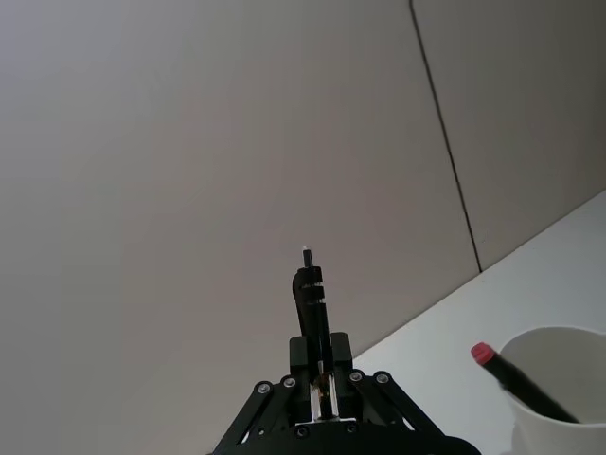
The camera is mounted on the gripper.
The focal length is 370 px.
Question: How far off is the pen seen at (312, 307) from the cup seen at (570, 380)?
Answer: 9.5 inches.

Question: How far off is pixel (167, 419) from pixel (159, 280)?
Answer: 6.2 inches.

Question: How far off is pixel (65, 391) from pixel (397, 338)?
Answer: 14.8 inches.

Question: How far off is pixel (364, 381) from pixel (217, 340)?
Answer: 11.7 inches.

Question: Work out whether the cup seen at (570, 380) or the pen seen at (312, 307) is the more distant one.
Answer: The cup.

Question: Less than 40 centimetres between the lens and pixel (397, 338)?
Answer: No.

